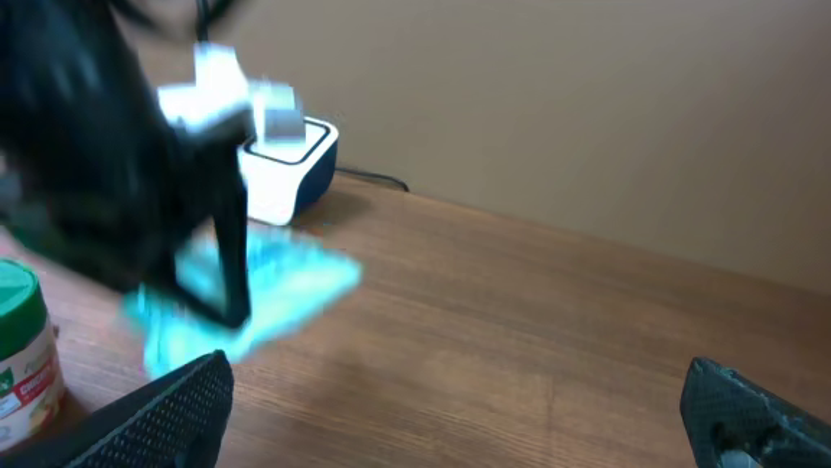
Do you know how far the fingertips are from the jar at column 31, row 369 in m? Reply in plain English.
Distance from the fingertips to the jar at column 31, row 369: 0.270 m.
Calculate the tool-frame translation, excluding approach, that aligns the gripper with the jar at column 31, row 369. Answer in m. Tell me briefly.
Move 0.222 m left and 0.106 m down.
